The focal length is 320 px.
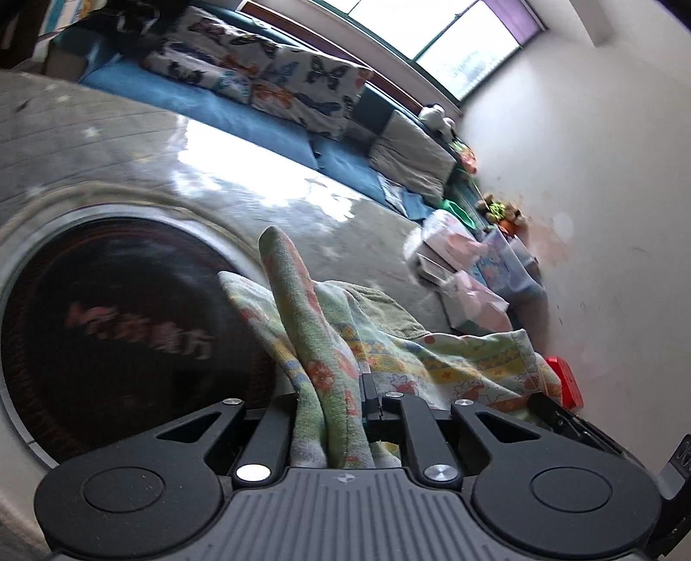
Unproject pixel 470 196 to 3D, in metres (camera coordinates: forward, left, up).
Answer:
(2.087, -0.871, 0.764)

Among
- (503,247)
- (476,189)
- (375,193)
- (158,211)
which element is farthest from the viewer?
(476,189)

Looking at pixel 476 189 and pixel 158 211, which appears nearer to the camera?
pixel 158 211

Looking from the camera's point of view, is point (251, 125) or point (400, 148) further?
point (400, 148)

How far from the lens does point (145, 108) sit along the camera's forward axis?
1.070 feet

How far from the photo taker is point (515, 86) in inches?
80.35

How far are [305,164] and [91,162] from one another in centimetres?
112.5

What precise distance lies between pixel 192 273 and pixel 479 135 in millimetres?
2795

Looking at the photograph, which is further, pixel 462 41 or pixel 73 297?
pixel 462 41

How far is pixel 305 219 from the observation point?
40.3 centimetres

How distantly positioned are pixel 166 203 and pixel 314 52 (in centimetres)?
163.8

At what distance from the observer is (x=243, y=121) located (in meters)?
1.157

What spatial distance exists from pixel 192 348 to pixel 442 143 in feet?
7.445

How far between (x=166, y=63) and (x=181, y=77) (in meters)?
0.116

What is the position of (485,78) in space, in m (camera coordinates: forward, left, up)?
(2.295, -1.308, 2.146)

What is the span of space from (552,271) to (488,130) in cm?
138.4

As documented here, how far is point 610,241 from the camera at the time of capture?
1.360 meters

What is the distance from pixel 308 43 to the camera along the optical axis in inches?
59.75

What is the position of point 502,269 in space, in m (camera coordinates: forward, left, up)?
(1.673, -0.878, 0.192)

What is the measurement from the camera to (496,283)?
1.695 metres

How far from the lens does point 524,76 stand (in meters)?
1.951

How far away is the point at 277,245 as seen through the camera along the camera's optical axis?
142mm

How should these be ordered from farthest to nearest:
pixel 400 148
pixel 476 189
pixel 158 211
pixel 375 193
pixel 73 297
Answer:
pixel 476 189 > pixel 400 148 > pixel 375 193 > pixel 158 211 > pixel 73 297
